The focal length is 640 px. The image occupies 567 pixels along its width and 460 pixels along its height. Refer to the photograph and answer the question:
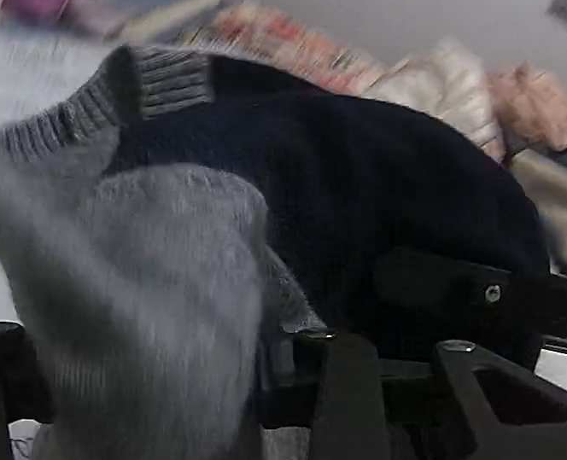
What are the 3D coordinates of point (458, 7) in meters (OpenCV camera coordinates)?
(0.625, -0.737, 2.042)

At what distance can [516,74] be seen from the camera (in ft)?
3.915

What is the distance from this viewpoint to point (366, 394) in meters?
0.088

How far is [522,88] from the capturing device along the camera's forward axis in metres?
1.152

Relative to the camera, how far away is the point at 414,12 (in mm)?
2061

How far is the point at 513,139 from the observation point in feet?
3.562

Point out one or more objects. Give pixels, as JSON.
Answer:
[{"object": "small sweater", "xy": [171, 265]}, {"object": "grey collar", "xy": [171, 86]}]

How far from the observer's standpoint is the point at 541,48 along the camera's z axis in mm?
2077

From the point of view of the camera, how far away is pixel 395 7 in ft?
6.749

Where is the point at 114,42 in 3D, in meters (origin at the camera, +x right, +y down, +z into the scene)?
(-0.256, -0.289, 0.928)

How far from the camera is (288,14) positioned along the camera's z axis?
2084 millimetres
